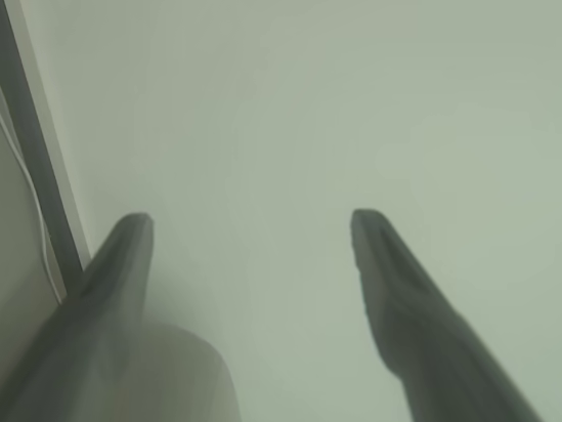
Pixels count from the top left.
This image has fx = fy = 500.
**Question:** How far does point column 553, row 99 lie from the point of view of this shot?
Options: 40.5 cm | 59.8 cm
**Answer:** 59.8 cm

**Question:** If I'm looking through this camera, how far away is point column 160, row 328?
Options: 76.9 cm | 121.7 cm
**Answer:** 76.9 cm

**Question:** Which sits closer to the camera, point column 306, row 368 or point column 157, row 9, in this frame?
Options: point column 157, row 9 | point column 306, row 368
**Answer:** point column 157, row 9

